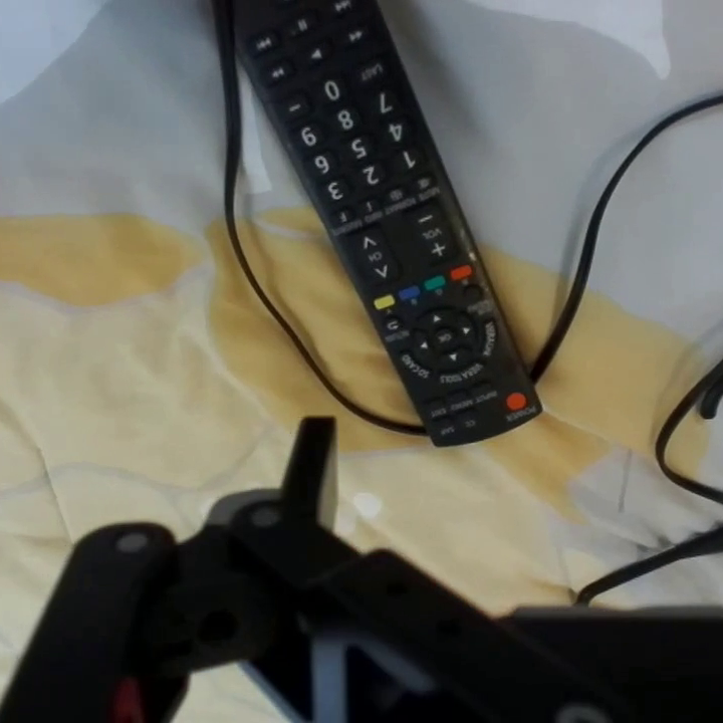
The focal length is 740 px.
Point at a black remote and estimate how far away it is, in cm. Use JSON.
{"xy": [393, 221], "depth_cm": 27.2}
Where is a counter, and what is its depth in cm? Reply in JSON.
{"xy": [47, 422], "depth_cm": 31.8}
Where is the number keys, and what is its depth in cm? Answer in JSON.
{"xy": [357, 150], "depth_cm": 25.9}
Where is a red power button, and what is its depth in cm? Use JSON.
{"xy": [514, 401], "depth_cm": 30.6}
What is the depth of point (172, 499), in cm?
34.1
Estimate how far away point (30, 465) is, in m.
0.327
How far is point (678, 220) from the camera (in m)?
0.287
